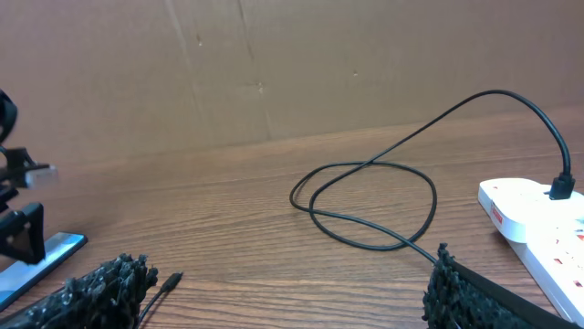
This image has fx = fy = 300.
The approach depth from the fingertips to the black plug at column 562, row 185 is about 16.4 centimetres.
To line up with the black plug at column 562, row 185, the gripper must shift right.
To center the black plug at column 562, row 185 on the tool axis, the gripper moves 24.7 centimetres to the right and 5.9 centimetres down.
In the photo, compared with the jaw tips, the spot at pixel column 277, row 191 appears higher.
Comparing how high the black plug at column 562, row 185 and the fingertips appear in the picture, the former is higher.
